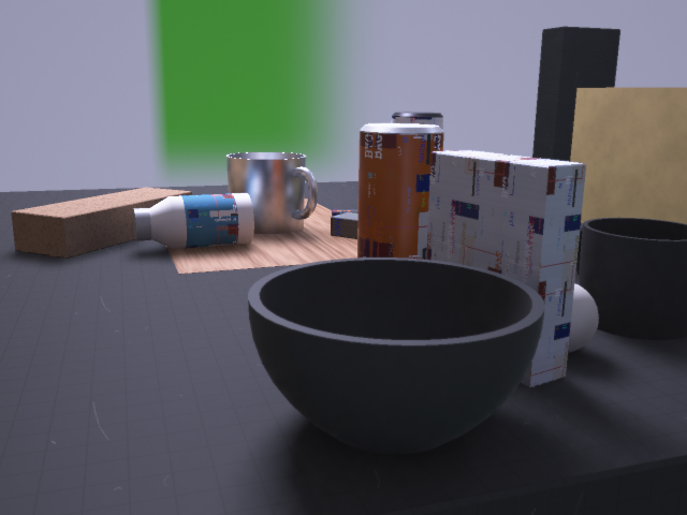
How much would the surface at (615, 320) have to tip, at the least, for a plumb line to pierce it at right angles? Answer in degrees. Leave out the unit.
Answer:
83
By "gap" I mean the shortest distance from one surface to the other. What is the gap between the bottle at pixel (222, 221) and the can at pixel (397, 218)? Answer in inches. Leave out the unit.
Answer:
5
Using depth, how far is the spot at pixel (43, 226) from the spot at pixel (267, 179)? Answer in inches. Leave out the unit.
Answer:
9
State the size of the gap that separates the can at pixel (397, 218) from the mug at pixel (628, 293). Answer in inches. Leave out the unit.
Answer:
4
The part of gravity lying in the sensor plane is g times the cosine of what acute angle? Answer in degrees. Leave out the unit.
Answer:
14
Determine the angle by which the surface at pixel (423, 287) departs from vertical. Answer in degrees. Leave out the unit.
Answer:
8
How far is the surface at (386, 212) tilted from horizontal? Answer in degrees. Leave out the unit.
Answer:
90
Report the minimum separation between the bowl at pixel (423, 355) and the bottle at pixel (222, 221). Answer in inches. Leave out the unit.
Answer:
12
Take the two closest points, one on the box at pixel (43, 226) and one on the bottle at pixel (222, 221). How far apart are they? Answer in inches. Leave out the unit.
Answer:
1
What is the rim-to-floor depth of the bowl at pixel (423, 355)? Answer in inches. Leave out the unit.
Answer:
2
